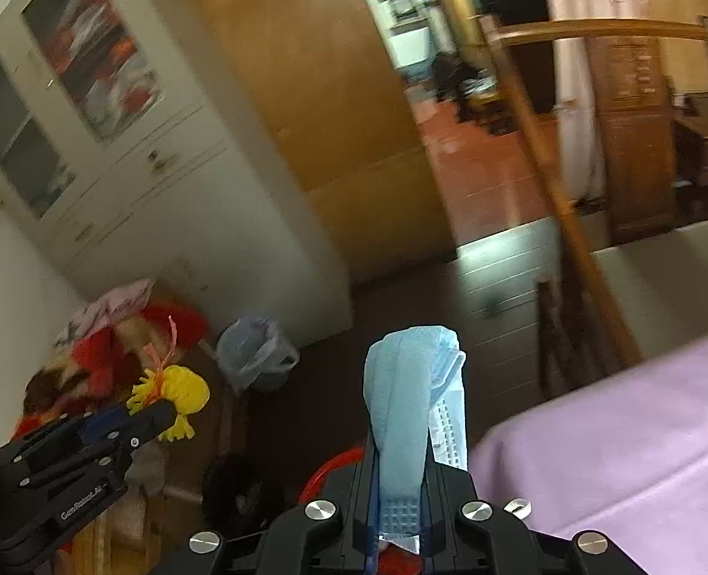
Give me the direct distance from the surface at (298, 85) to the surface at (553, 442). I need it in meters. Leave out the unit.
1.358
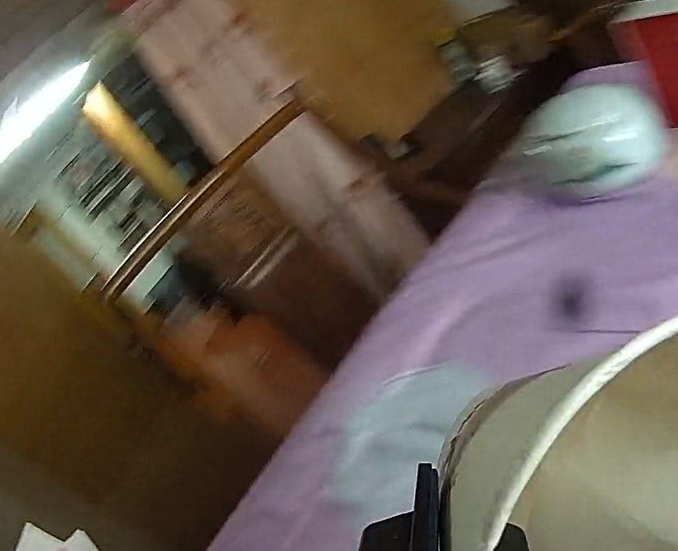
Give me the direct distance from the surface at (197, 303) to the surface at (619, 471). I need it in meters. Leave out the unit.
4.316
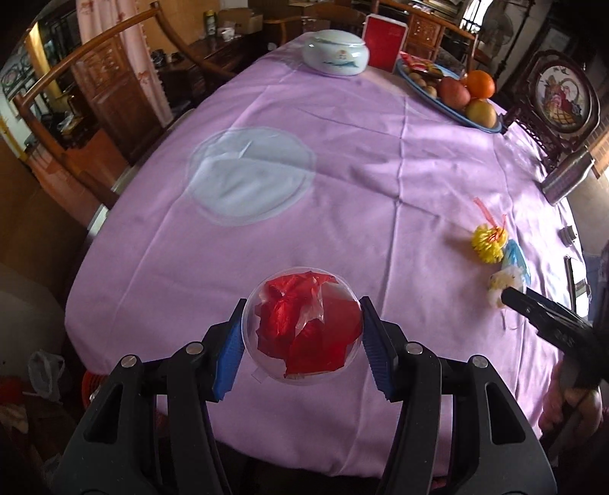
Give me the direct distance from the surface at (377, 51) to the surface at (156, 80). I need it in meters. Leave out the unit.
1.552
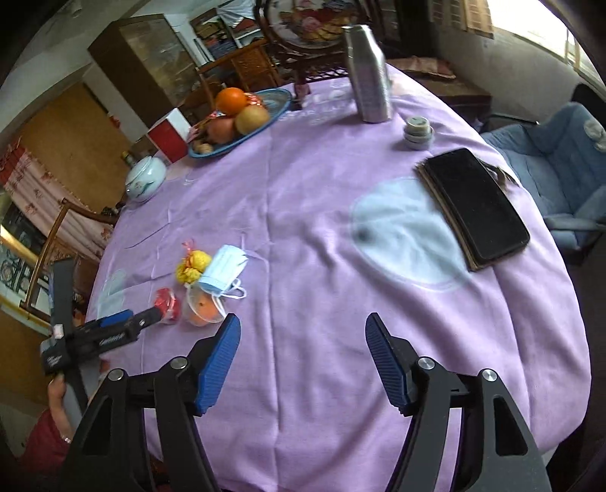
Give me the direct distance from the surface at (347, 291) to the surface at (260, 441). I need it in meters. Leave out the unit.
0.177
